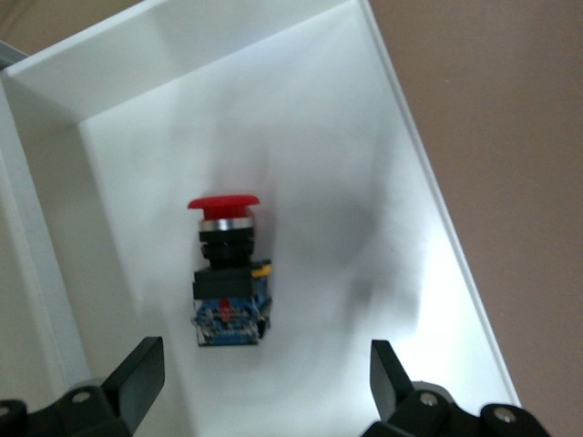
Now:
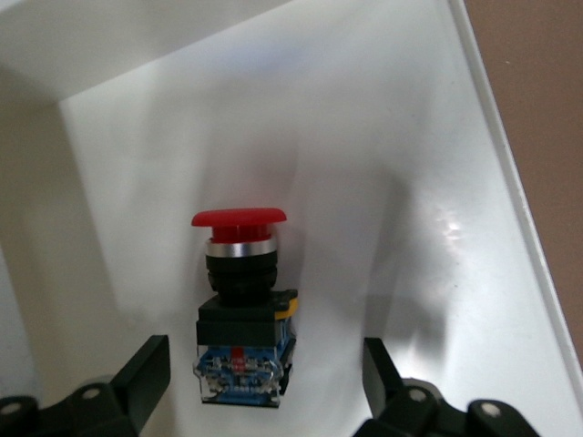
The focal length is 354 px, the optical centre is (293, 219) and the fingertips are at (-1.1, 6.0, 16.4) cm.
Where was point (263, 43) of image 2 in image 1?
[243, 71]
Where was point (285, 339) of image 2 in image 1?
[262, 297]
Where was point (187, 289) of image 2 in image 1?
[185, 269]
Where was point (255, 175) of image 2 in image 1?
[237, 175]
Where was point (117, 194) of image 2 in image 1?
[128, 197]
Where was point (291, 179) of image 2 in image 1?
[264, 174]
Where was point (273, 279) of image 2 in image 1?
[251, 249]
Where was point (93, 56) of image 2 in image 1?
[110, 86]
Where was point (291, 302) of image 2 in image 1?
[265, 265]
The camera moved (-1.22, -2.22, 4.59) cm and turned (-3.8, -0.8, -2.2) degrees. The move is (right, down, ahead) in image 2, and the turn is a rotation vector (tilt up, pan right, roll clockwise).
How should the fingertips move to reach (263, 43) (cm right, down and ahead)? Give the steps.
In image 1: (243, 71)
Lens distortion: small, but the point shifts too little to triangulate reliably
Depth ~ 16.4 cm
Right of the camera = (x - centre x) * depth / focal length = (263 - 293) * 16.4 / 354 = -1.4 cm
Down from the camera = (y - centre y) * depth / focal length = (43 - 219) * 16.4 / 354 = -8.2 cm
Offset = (right, down, depth) - fingertips = (-1.4, -8.2, 16.4) - (-1.1, 6.0, 16.4) = (-0.3, -14.2, 0.0) cm
Is that point where the fingertips would close? no
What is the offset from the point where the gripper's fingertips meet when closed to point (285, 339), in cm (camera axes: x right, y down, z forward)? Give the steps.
In image 1: (262, 297)
Lens distortion: small
With the camera's turn undone = (262, 297) rotated by (3.8, 0.8, 2.2) degrees = (265, 272)
Disparity in y = 272 - 339 = -67 px
Pixels from centre = 272 - 219 = 53 px
Depth = (focal length * move down - pixels from centre * move ahead) / disparity = (354 * (-2.22) - 53 * 4.59) / (-67) = (-785.88 - 243.27) / (-67) = -1029.15 / (-67) = 15.4 cm
Right of the camera = (x - centre x) * depth / focal length = (285 - 293) * 15.4 / 354 = -0.3 cm
Down from the camera = (y - centre y) * depth / focal length = (339 - 219) * 15.4 / 354 = 5.2 cm
Offset = (right, down, depth) - fingertips = (-0.3, 5.2, 15.4) - (-1.1, 6.0, 16.4) = (0.8, -0.8, -1.0) cm
Is that point where the fingertips would close? yes
